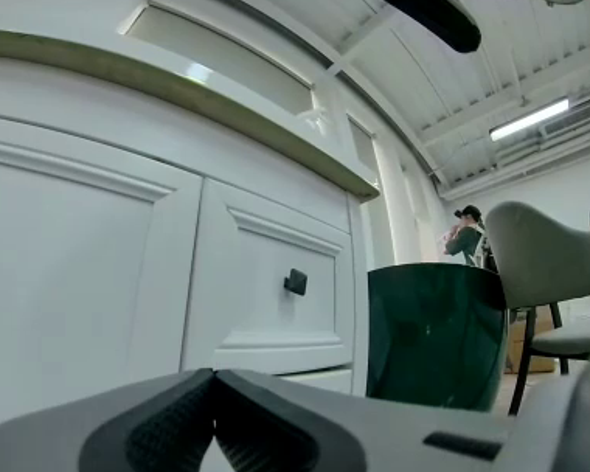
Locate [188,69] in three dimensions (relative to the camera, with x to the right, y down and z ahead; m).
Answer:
(-0.113, -0.210, 0.237)

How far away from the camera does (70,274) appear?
5.23 inches

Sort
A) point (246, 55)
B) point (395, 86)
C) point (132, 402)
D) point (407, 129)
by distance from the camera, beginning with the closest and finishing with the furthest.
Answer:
point (132, 402)
point (246, 55)
point (395, 86)
point (407, 129)

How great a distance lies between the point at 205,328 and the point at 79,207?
171mm

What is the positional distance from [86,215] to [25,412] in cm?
18.6

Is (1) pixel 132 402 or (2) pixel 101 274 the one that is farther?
(2) pixel 101 274

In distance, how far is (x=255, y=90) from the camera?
1528 millimetres

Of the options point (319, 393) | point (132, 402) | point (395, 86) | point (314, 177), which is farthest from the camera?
point (395, 86)

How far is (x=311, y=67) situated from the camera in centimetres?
201.7

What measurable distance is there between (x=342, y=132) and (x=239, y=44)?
3.554ft

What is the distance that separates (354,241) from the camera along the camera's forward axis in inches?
17.88

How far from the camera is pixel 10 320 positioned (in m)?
0.085

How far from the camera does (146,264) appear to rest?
0.604 ft

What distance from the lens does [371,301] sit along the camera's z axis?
922 mm

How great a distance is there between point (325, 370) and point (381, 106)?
2953 mm

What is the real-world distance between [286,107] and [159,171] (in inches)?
69.88

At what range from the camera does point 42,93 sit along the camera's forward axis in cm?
13.4

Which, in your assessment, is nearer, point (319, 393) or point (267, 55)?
point (319, 393)

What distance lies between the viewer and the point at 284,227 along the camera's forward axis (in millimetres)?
324

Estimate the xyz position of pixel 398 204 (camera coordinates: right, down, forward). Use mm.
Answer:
(1105, -339, 2591)

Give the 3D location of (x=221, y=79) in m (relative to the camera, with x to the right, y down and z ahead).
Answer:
(-0.082, -0.208, 0.272)

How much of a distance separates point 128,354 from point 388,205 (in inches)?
107.75

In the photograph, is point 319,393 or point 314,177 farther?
point 314,177
